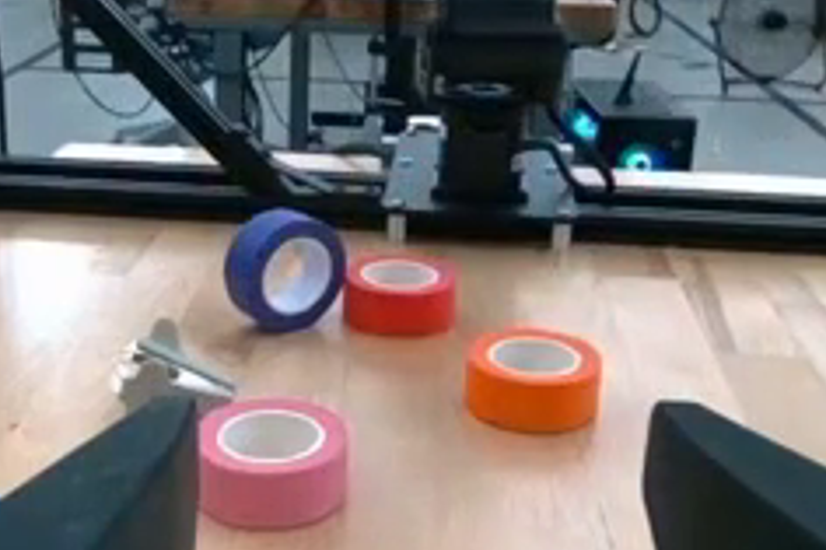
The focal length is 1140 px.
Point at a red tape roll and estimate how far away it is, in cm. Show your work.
Position in the image: (400, 292)
Opposite edges: (348, 296), (456, 296)
Size in the image = 456 − 348 = 108 px
Real size ≈ 5.7 cm
Depth = focal length × real size ÷ size in the image = 1140 × 5.7 ÷ 108 = 60.2 cm
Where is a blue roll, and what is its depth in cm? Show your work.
Position in the image: (285, 310)
Opposite edges: (244, 310), (328, 225)
Size in the image = √((328 − 244)² + (310 − 225)²) = 120 px
Real size ≈ 6.2 cm
Depth = focal length × real size ÷ size in the image = 1140 × 6.2 ÷ 120 = 58.9 cm
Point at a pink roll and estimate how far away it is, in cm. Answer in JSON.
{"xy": [271, 439], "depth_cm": 45.9}
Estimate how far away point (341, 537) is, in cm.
42.7
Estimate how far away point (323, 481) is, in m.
0.44
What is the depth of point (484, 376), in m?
0.51
